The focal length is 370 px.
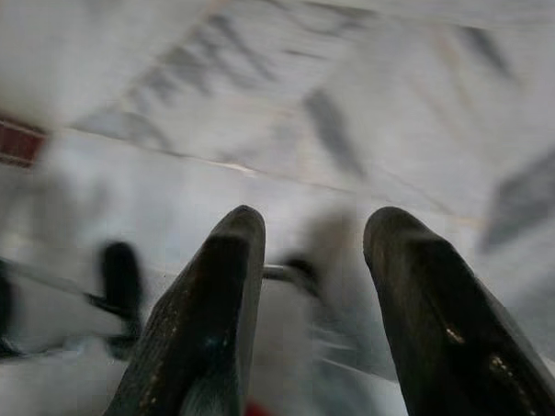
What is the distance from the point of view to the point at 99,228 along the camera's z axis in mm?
661

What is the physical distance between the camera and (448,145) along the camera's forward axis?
0.61 metres

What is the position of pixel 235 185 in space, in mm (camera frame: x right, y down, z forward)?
(-72, -40, 642)

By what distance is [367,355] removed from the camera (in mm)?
606

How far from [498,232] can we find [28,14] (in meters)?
1.07

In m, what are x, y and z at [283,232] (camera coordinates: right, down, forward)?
(0.010, 0.042, 0.631)

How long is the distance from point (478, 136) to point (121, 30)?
69.2 cm

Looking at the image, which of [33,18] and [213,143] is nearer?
[213,143]

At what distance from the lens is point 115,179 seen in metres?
0.66

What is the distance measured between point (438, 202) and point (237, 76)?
40.7 centimetres

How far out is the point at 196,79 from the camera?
66.1 cm

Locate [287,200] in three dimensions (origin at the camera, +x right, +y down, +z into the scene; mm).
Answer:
(16, -12, 633)

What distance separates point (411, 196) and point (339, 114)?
184 mm

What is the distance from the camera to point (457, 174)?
0.61 m

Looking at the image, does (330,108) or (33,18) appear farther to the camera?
(33,18)

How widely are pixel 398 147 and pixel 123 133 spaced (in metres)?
0.48

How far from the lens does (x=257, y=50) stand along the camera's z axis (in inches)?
25.59

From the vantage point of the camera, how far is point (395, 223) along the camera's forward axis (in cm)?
8.7

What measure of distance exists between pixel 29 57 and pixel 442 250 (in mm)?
985

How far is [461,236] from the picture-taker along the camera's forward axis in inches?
23.93

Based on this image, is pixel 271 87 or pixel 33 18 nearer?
pixel 271 87
